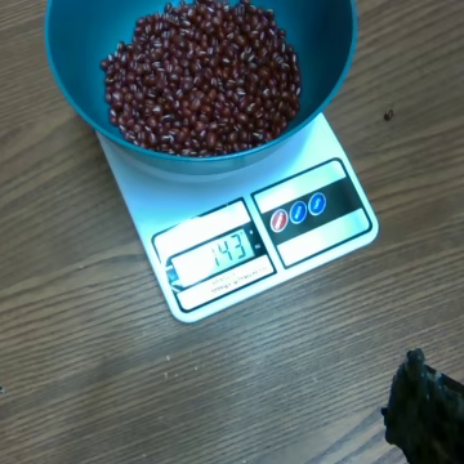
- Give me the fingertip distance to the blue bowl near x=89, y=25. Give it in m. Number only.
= 0.241
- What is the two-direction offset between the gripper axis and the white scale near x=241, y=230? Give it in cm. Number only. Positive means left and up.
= (-2.9, -5.0)
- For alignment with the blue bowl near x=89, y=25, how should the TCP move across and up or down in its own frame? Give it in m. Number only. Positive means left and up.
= (0.068, 0.075)
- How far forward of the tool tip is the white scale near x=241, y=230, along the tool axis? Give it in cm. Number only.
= 18.3
